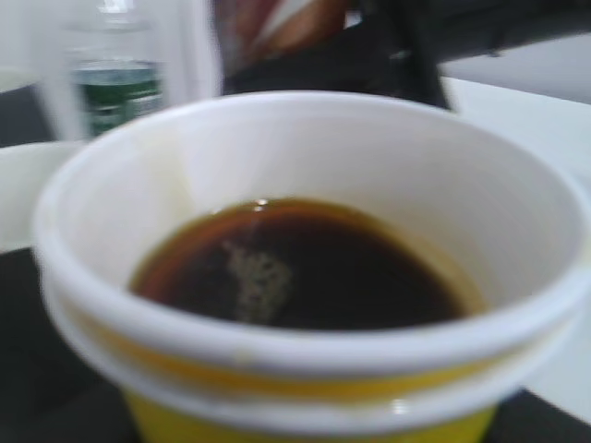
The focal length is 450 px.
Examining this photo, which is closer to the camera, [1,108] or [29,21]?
[1,108]

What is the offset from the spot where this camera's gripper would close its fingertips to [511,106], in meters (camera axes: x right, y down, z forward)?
(0.267, -0.160, 0.453)

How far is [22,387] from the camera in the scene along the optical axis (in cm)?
14.2

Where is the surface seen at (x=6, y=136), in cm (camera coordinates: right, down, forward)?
(-16.9, -4.1, 26.9)

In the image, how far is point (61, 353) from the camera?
0.14m

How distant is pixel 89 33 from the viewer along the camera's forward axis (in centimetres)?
33.6

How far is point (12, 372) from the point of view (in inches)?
5.48

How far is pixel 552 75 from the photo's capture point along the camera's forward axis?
658 mm

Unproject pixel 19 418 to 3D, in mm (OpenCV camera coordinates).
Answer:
(-89, 69, 148)

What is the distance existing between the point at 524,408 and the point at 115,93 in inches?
12.73

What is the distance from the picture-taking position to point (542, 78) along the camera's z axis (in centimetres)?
66.2

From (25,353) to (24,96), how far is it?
19.2 centimetres

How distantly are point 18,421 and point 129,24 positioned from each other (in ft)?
0.90

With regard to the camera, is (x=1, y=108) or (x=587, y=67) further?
(x=587, y=67)

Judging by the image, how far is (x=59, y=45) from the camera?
38.2 cm

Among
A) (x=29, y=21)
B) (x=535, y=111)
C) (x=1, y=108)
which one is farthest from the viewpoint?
(x=535, y=111)

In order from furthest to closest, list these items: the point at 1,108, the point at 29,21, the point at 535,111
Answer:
the point at 535,111
the point at 29,21
the point at 1,108

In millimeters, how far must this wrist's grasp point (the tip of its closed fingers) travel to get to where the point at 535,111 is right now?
549

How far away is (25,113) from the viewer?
27.5 centimetres

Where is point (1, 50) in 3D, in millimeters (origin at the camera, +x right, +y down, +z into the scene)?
(-228, -121, 355)

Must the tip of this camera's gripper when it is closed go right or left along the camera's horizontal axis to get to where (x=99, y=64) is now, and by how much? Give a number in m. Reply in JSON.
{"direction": "left", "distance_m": 0.141}

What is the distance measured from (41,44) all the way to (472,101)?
1.591ft

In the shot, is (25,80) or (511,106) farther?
(511,106)

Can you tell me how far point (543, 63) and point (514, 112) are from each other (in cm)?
18.0

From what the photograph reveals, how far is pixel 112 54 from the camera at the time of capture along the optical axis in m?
0.33
